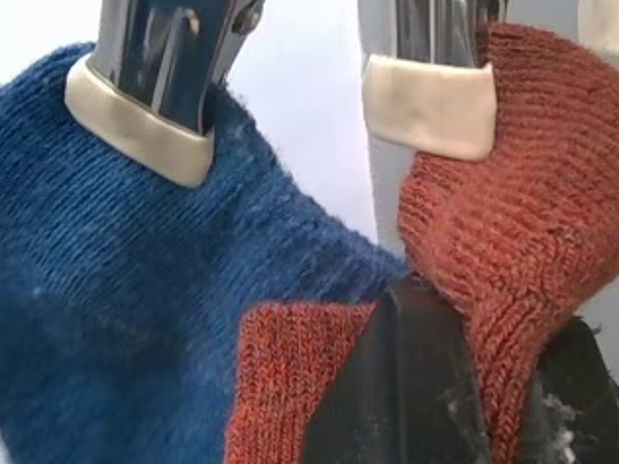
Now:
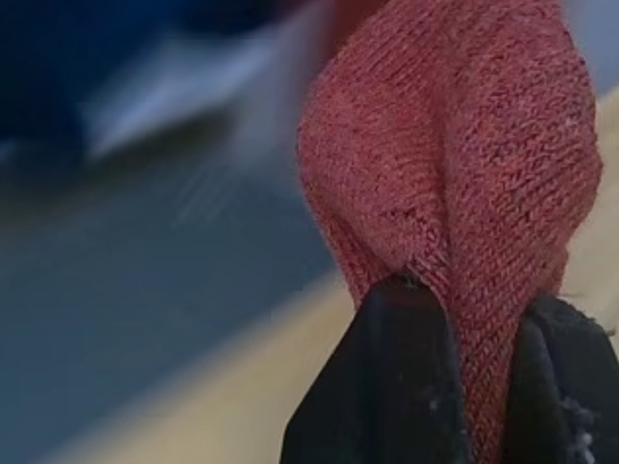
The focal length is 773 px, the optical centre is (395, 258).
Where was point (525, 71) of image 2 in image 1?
moved
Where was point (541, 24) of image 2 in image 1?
moved
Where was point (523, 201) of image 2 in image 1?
moved
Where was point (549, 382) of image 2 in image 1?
on the gripper
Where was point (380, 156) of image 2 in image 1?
moved
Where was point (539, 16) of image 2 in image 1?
moved
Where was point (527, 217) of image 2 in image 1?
moved
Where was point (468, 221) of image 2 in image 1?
moved
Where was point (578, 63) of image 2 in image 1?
moved
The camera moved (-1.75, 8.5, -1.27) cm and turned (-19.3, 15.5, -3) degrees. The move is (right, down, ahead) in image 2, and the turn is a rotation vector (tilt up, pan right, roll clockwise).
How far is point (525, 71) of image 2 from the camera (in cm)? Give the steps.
Match in image 1: it moved, so can't triangulate
Depth: about 9.2 cm
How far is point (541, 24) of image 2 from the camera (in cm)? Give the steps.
Match in image 1: it moved, so can't triangulate
Depth: about 9.6 cm
